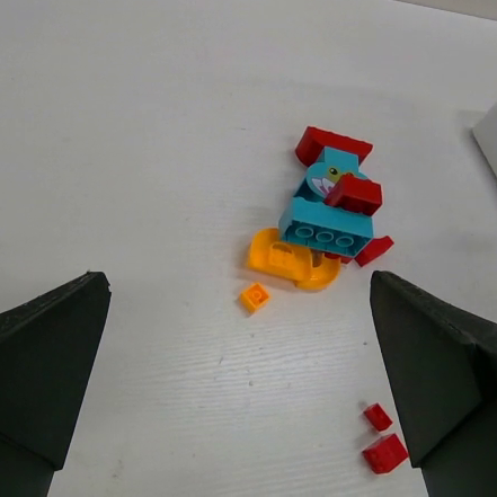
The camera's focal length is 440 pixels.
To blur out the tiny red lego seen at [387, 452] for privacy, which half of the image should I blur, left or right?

right

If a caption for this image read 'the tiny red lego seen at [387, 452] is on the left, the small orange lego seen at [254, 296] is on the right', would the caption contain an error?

yes

